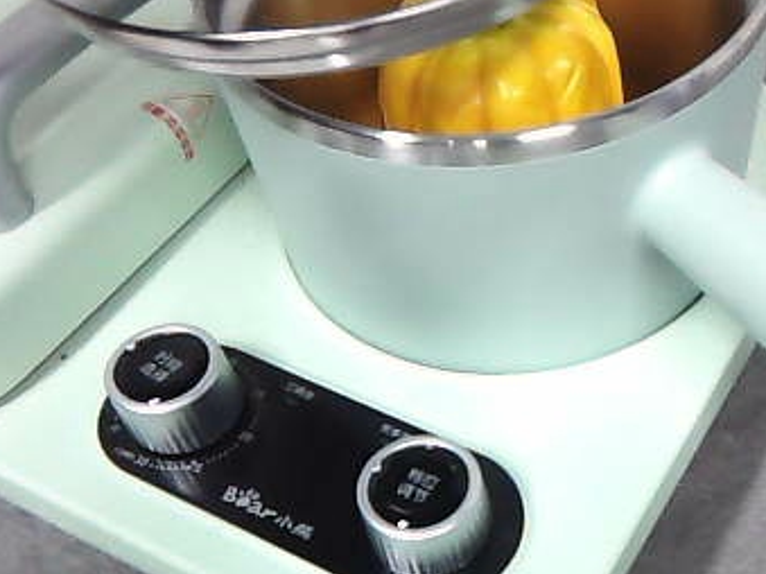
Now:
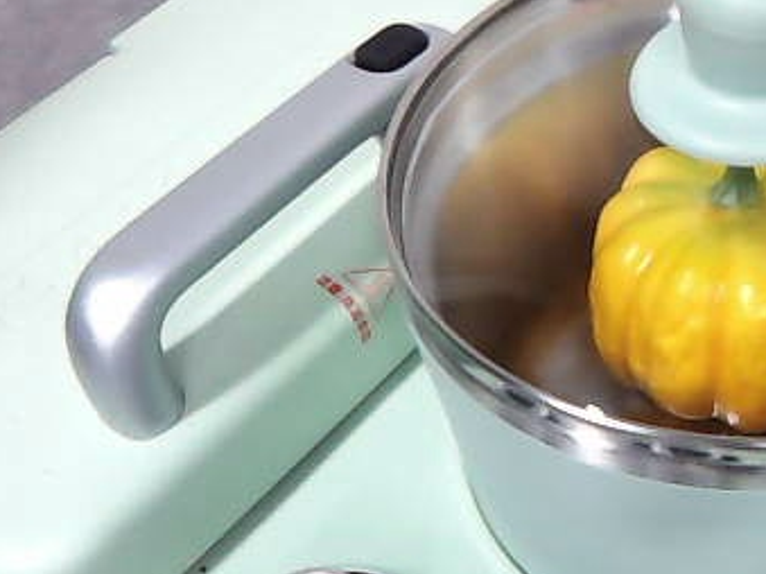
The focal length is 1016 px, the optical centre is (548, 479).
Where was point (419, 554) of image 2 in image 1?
[255, 327]
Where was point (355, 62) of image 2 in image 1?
out of view
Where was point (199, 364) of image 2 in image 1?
[44, 172]
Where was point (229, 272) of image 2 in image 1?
[61, 100]
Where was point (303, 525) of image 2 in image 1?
[151, 315]
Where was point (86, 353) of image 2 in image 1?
out of view
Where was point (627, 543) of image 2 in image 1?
[417, 248]
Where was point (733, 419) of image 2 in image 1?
hidden
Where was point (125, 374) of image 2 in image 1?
out of view
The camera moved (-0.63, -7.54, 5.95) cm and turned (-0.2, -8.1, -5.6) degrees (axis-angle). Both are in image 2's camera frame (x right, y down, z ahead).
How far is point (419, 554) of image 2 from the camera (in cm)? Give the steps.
Match in image 1: (255, 327)
Lens distortion: small
With the camera's turn undone = (255, 327) rotated by (0.2, 8.1, 5.6) degrees = (421, 308)
Parallax in y = 308 − 554 = -246 px
Pixels from centre = 308 − 479 = -171 px
Depth = (focal length × move down − pixels from centre × move ahead) / parallax = (1016 × (-7.54) − (-171) × 5.95) / (-246) = (-7660.64 − (-1017.45)) / (-246) = -6643.19 / (-246) = 27.0 cm
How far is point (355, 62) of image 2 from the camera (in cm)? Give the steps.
Match in image 1: out of view, so can't triangulate
Depth by eye ≈ 27.4 cm
